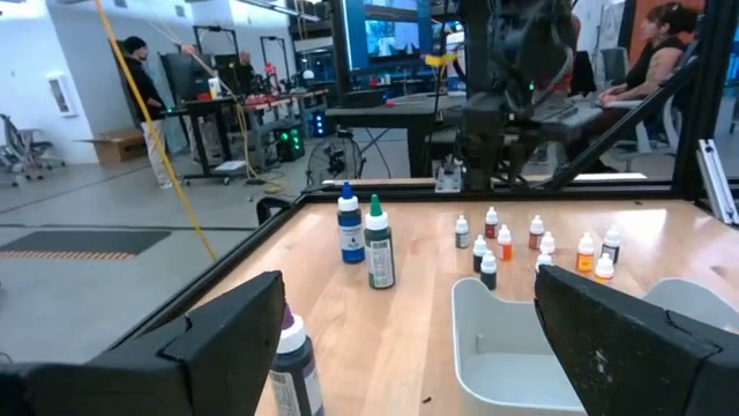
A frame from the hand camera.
Which way should the wrist camera pan, right or left, to bring the cap at column 604, row 266 to the middle of the image?
Right
With the gripper at the image centre, which of its sides is less likely to bump the cap at column 604, row 266, left or right?
Left
